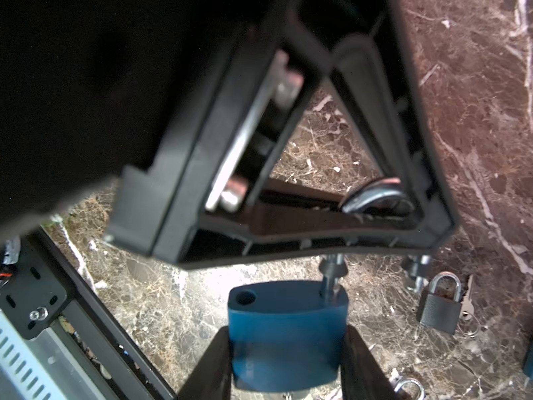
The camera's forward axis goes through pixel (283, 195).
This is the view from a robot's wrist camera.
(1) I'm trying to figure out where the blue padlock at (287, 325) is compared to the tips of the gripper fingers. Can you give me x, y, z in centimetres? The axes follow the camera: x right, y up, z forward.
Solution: (0.2, 1.3, -1.8)
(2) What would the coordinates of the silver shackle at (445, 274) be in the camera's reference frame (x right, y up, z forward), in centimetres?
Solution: (15.0, -5.8, 20.9)
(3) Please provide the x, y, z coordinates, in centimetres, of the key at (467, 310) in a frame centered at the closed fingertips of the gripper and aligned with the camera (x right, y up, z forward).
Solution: (17.5, -4.1, 11.7)
